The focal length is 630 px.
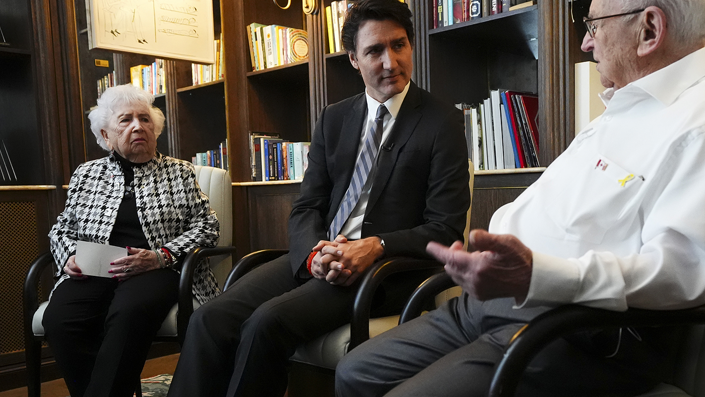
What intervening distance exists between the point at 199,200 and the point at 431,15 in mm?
1194

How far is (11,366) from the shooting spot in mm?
2969

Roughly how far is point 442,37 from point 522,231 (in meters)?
1.62

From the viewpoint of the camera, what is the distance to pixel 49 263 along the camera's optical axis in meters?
2.29

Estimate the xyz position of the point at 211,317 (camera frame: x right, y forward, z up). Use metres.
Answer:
(-0.37, 1.68, -0.31)

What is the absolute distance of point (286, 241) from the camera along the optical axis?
11.1 ft

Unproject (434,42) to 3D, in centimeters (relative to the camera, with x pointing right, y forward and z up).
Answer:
(34, 261, 64)

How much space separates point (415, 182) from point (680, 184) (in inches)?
37.1

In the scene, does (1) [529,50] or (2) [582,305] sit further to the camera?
(1) [529,50]

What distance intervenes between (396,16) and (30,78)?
6.90 ft

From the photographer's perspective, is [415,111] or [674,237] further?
[415,111]

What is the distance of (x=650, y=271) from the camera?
0.88 meters

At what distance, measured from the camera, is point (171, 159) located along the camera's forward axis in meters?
2.50

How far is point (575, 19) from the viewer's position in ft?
7.21

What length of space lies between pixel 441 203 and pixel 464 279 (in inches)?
36.1

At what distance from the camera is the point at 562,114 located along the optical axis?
219cm

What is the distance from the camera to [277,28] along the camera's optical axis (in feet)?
11.1

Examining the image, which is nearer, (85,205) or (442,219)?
(442,219)

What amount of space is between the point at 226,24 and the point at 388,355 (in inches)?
106

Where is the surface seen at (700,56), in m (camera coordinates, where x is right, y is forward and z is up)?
(0.62, 1.08, 0.25)

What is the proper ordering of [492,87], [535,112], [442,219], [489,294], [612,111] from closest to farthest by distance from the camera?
[489,294] → [612,111] → [442,219] → [535,112] → [492,87]

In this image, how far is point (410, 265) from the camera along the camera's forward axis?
5.28 feet

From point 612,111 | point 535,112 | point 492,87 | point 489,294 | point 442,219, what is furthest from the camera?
point 492,87
